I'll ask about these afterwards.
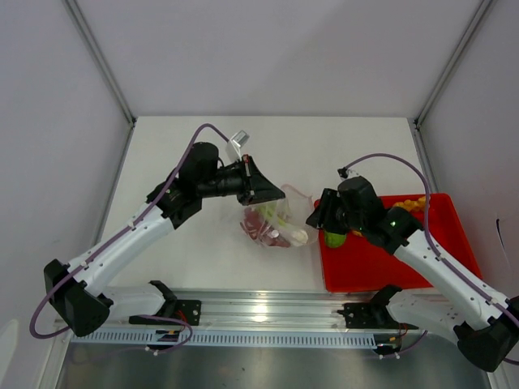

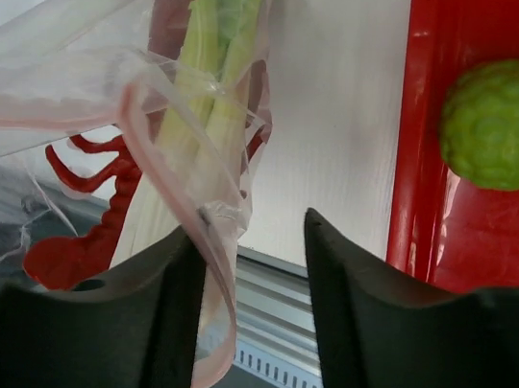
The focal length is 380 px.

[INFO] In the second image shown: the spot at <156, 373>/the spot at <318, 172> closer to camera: The spot at <156, 373>
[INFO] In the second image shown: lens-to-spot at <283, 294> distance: 38.9 centimeters
